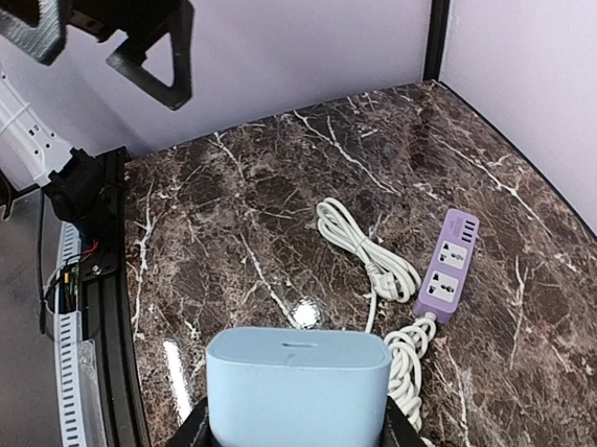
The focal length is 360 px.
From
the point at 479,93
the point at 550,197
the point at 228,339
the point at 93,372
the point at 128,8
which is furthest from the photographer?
the point at 479,93

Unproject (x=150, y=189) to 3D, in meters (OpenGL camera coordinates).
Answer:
(-0.258, 0.060, -0.587)

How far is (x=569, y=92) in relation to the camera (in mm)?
447

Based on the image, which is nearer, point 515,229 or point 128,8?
point 128,8

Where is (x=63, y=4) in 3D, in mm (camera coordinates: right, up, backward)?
(-85, 80, -94)

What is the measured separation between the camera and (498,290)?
1.377ft

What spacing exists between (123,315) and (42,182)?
0.214 m

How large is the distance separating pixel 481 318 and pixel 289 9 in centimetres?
60.0

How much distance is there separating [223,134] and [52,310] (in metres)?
0.439

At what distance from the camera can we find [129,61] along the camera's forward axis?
0.645 feet

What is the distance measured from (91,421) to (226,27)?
652 millimetres

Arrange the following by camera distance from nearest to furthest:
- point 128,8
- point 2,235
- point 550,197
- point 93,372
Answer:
1. point 128,8
2. point 93,372
3. point 550,197
4. point 2,235

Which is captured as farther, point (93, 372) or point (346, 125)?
point (346, 125)

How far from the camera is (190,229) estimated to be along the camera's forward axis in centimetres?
52.3

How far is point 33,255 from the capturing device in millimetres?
510

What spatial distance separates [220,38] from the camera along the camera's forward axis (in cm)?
58.6

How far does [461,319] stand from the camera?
403mm

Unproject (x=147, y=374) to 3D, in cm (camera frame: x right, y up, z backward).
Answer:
(-18.4, -18.4, -38.6)

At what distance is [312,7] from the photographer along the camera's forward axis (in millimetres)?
597

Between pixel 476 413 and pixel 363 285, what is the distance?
21.2 centimetres

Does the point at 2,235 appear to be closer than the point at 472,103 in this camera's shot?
Yes

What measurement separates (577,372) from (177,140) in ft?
2.638

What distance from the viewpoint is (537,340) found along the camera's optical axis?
36.9cm
